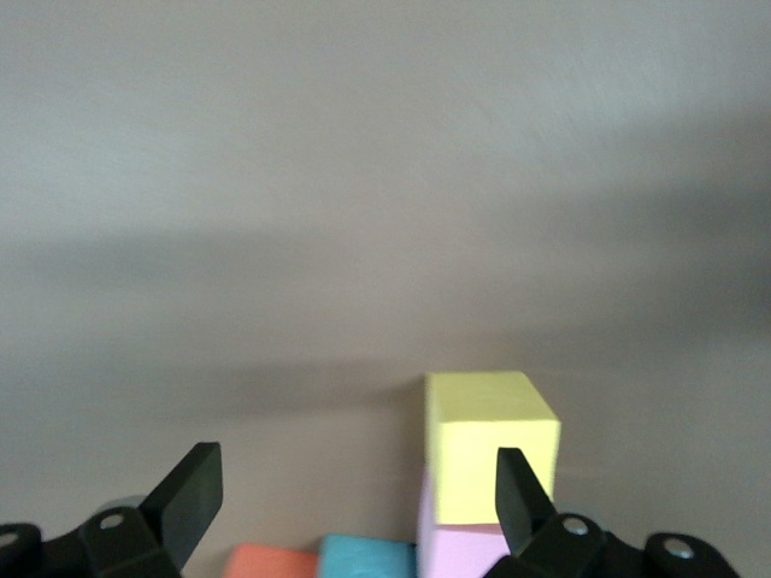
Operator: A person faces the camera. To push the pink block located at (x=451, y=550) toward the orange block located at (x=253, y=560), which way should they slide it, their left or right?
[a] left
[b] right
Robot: b
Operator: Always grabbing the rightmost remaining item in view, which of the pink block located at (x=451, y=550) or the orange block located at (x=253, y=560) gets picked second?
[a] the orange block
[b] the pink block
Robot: a
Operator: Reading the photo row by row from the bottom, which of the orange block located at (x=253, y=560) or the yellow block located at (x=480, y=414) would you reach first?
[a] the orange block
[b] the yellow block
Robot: a
